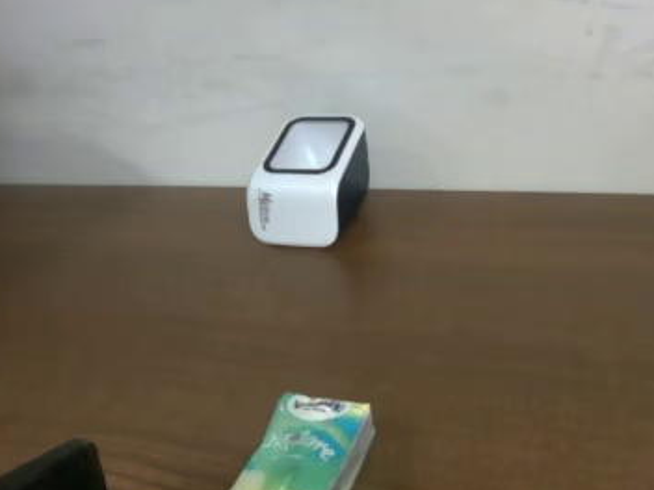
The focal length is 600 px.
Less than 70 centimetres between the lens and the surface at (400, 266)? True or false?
True.
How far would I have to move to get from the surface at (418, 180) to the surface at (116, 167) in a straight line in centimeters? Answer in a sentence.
Taking depth into account, the surface at (418, 180) and the surface at (116, 167) are 39.2 centimetres apart.
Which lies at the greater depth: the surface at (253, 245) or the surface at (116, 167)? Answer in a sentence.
Ranking the surface at (253, 245) and the surface at (116, 167) by depth, the farther comes out as the surface at (116, 167).
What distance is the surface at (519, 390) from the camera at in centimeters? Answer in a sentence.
The z-distance from the camera to the surface at (519, 390) is 35.2 centimetres.
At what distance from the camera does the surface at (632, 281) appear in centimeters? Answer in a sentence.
The camera is separated from the surface at (632, 281) by 43.5 centimetres.
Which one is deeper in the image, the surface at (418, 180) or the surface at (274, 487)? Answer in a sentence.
Depth comparison of the surface at (274, 487) and the surface at (418, 180): the farther is the surface at (418, 180).
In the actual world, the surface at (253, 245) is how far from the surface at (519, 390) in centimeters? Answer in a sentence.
Measured point to point, the surface at (253, 245) and the surface at (519, 390) are 30.8 centimetres apart.
